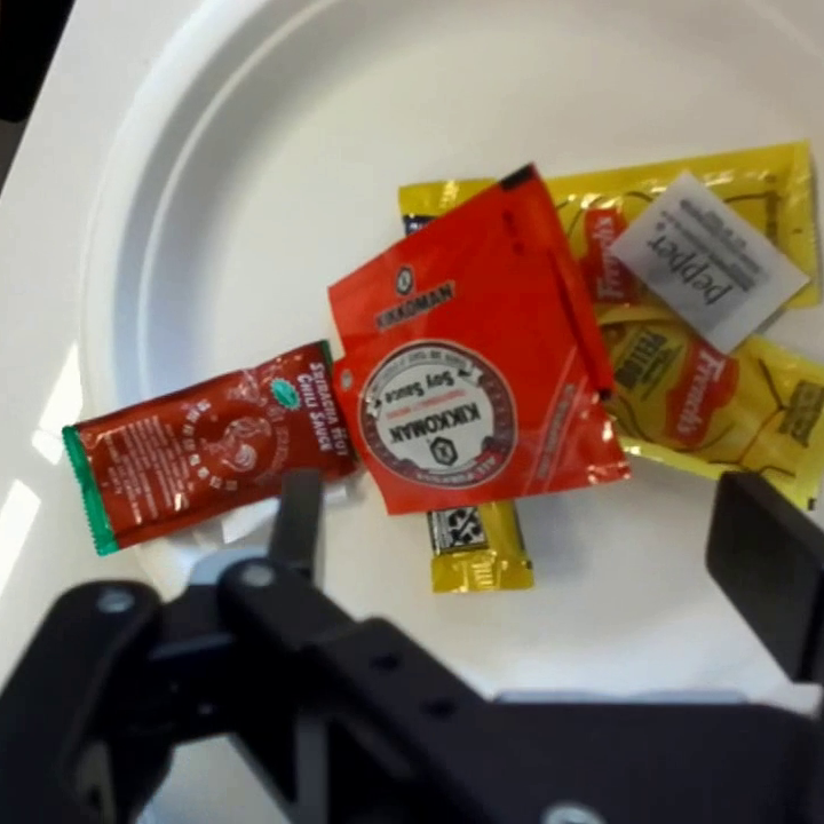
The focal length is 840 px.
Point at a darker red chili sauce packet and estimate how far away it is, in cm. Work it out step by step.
Pixel: (211, 448)
Edges: (82, 492), (337, 405)
Size in pixels = √((337 - 82)² + (492 - 405)²) = 269 px
Actual size ≈ 7.4 cm
Distance = focal length × actual size / size in pixels = 840 × 7.4 / 269 = 23.1 cm
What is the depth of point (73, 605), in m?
0.110
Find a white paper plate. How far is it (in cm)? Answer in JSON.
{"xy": [245, 219], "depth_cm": 23.3}
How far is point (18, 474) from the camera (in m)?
0.269
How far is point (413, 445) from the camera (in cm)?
20.9
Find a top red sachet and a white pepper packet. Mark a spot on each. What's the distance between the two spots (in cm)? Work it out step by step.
Top red sachet: pixel (475, 355), depth ≈ 18.4 cm
White pepper packet: pixel (711, 260), depth ≈ 19.6 cm
Offset across the image ≈ 6.1 cm
Depth offset = 19.6 - 18.4 = 1.2 cm
Total distance = √(offset across the image² + depth offset²) = √(6.1² + 1.2²) = 6.2 cm
